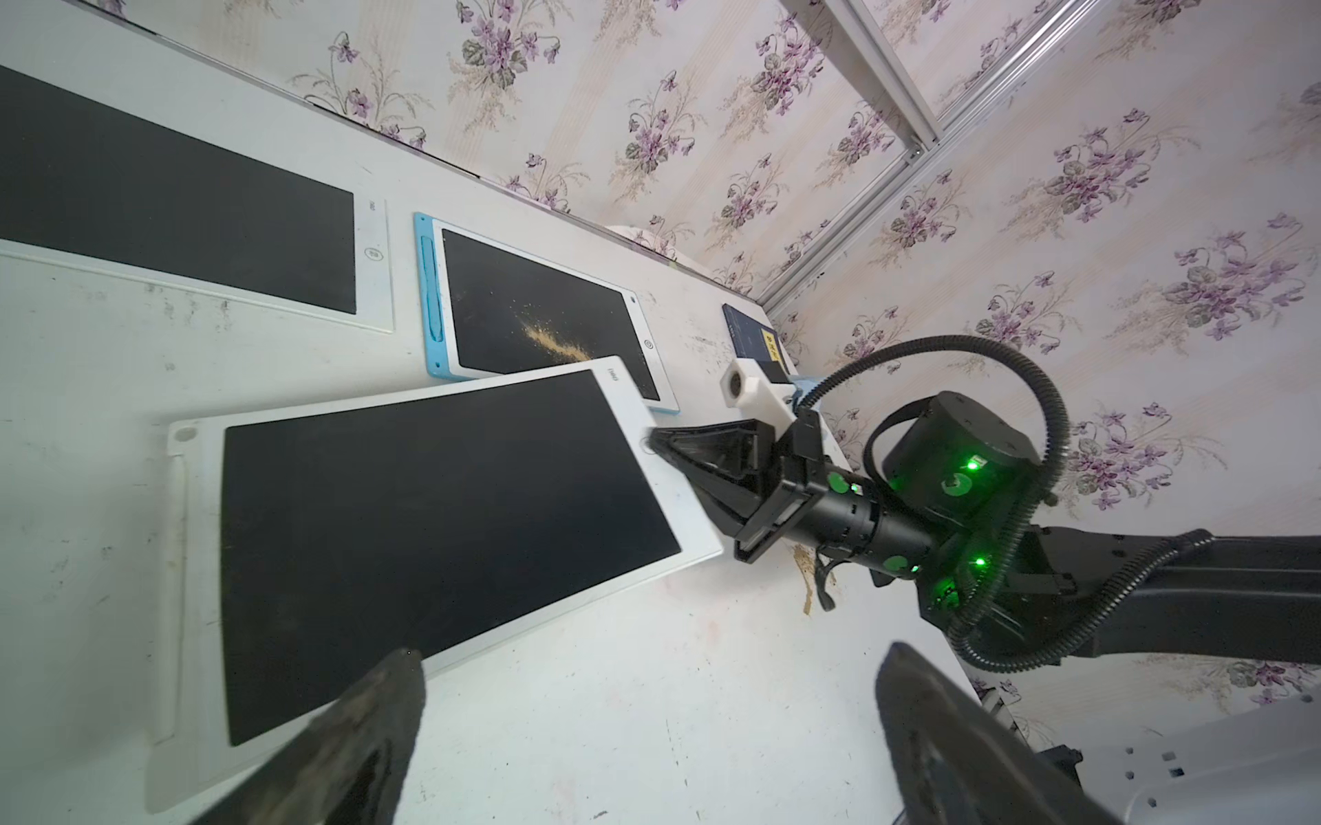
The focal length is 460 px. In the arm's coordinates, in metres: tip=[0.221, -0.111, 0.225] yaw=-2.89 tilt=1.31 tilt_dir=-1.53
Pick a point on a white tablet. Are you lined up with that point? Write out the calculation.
White tablet: at (424, 520)
Spot straight below the gripper: (375, 793)
Error right in the image ≈ -0.028 m (as if seen from straight overhead; perspective puts the point's pixel right of the landing spot)
Error up in the image ≈ 0.105 m
Image right, in the arm's axes = (cos(yaw), sin(yaw)) = (cos(-2.89), sin(-2.89)) = (-0.969, -0.249)
Image up, in the arm's axes = (-sin(yaw), cos(yaw)) = (0.249, -0.969)
Move = error right * image right + error up * image up = -0.028 * (-0.969, -0.249) + 0.105 * (0.249, -0.969) = (0.053, -0.095) m
Target = tip + move = (0.221, -0.111) + (0.053, -0.095) = (0.274, -0.206) m
Length of the move = sqrt(0.053^2 + (-0.095)^2) = 0.109 m
Lined up (within 0.02 m)? 0.109 >= 0.02, so no
